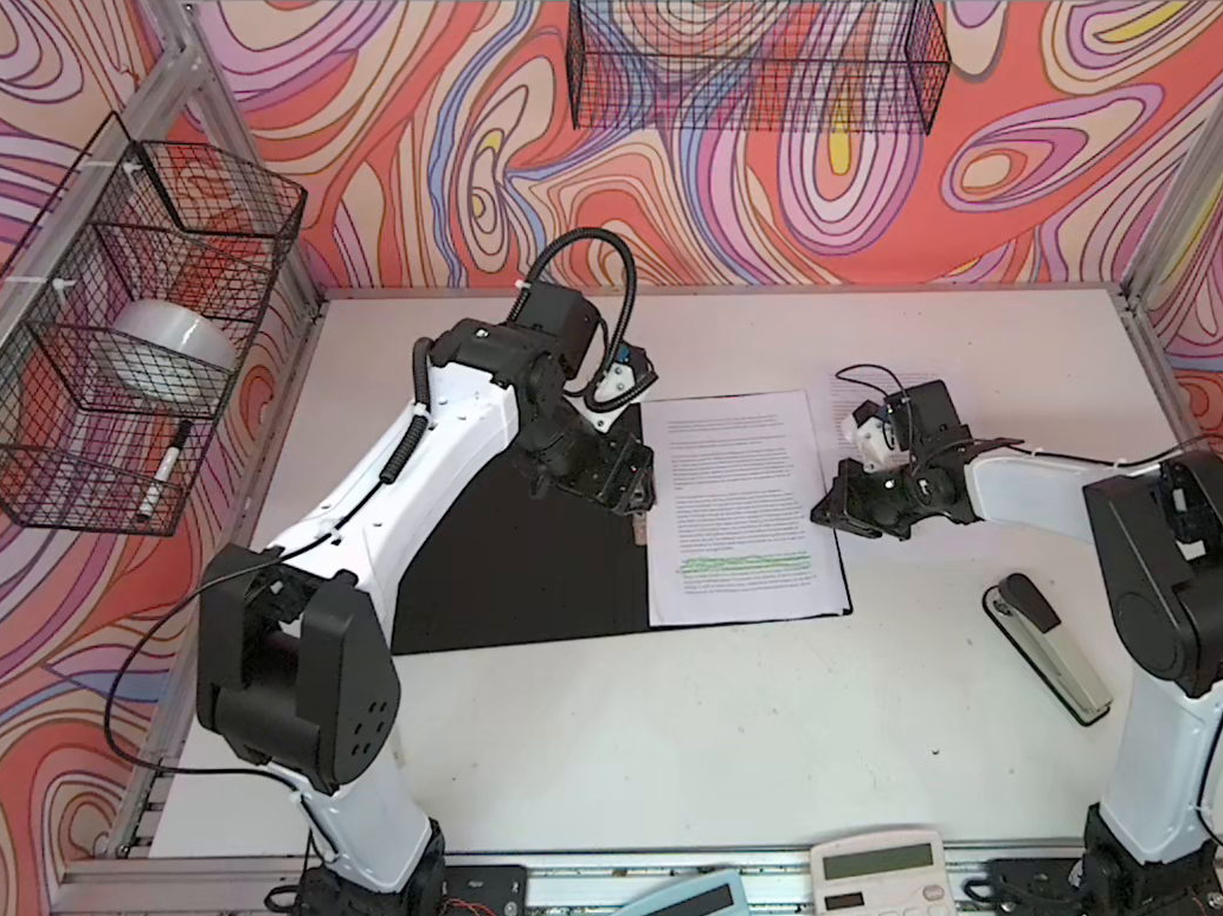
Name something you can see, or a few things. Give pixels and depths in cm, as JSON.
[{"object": "beige black stapler", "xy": [1015, 599], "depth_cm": 89.7}, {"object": "white tape roll", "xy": [213, 341], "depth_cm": 75.5}]
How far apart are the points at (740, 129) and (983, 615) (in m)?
0.65
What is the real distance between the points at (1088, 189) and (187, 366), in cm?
107.8
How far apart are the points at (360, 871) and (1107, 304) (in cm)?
113.4
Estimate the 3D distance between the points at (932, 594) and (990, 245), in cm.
54.1
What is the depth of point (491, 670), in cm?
89.2
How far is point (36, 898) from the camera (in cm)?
73.2
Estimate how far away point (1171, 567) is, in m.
0.53
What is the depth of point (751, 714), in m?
0.86
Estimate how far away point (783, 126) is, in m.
1.09
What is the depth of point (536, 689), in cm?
88.3
